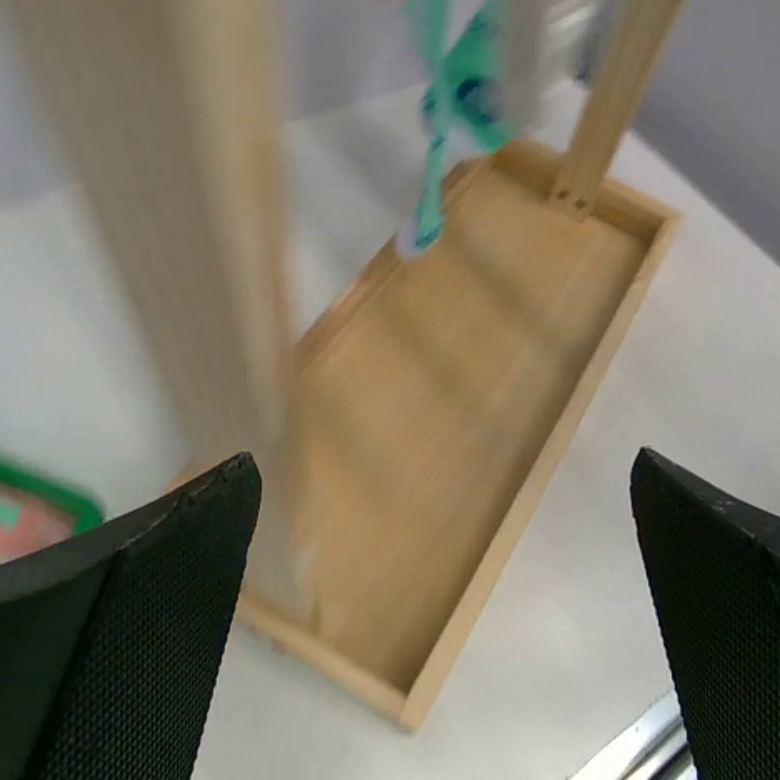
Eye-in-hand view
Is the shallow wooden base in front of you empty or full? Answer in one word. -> Empty
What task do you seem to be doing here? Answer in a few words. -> Probably handling cloth items on a wooden rack
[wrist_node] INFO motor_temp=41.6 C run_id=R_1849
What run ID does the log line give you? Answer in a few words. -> R_1849
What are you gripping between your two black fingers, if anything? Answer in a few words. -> Nothing that can be seen
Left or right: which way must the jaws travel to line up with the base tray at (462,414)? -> right
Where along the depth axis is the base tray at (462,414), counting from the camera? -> roughly 59.3 cm
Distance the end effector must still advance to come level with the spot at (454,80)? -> roughly 42.2 cm
